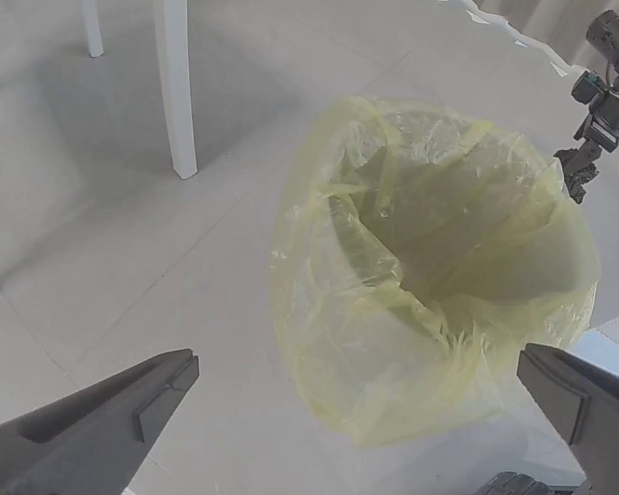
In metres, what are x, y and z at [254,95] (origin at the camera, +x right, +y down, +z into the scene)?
(-0.104, -0.270, 0.593)

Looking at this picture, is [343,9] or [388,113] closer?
[388,113]

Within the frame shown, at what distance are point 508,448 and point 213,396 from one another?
0.374 m

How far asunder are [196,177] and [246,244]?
0.129 m

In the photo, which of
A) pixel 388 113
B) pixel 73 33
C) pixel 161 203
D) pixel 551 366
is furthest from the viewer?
pixel 73 33

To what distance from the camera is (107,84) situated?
1.761 feet

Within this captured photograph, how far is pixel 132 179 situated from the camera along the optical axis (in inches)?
18.55

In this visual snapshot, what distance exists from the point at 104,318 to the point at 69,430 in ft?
1.265

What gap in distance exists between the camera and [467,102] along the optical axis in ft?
2.365

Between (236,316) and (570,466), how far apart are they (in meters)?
0.502

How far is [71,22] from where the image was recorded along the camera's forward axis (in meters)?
0.598

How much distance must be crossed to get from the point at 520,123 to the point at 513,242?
2.058 ft

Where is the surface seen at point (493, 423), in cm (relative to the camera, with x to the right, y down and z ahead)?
(23.4, 24.2, 41.3)

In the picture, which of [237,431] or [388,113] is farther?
[237,431]

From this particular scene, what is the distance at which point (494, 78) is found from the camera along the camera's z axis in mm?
807

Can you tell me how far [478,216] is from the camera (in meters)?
0.324

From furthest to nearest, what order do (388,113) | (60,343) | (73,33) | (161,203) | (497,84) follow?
(497,84) > (73,33) > (161,203) > (60,343) > (388,113)

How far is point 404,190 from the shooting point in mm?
311

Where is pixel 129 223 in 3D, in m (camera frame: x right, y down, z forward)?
(-0.238, -0.025, 0.443)

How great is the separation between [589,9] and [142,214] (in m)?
1.409

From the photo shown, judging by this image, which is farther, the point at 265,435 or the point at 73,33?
the point at 73,33

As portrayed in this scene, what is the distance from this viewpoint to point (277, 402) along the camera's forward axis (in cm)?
38.6

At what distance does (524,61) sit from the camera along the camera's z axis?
91.3cm
